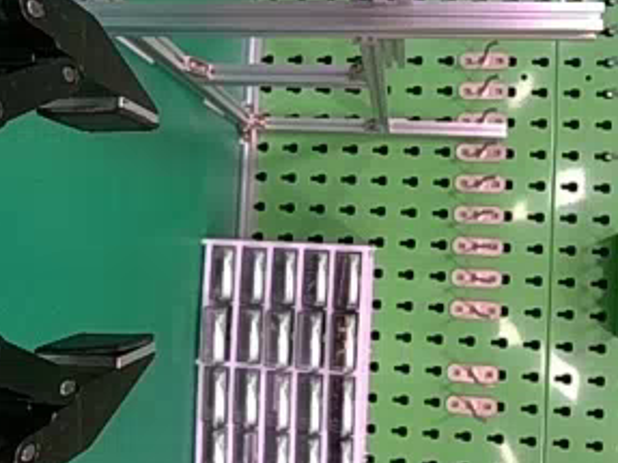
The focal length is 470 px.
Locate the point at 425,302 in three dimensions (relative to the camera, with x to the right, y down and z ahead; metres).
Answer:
(0.173, 0.105, 0.677)

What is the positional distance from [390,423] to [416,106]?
512 millimetres

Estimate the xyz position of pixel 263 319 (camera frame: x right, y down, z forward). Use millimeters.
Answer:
(-54, 109, 583)

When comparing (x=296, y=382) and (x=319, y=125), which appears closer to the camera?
(x=296, y=382)

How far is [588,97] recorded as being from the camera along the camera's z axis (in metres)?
0.646

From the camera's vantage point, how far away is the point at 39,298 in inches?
15.46

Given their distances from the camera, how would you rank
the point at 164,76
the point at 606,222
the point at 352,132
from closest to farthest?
the point at 164,76
the point at 606,222
the point at 352,132

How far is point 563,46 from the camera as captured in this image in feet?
2.166

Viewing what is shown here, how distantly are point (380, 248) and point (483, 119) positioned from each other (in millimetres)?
252

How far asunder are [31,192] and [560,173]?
2.114 ft

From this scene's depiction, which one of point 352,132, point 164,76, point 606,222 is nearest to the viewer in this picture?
point 164,76

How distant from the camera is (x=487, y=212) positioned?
2.178ft

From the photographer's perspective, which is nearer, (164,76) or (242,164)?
(164,76)

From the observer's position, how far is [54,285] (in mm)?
407

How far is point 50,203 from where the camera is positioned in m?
0.399

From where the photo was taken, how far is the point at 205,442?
598mm

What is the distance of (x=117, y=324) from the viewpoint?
48.9cm

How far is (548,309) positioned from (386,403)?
0.275 m

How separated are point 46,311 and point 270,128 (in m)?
0.495

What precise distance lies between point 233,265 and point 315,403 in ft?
0.681

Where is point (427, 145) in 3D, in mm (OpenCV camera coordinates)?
(187, -136, 718)

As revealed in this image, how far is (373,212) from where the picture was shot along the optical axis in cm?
72.3

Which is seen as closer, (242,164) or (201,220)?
(201,220)
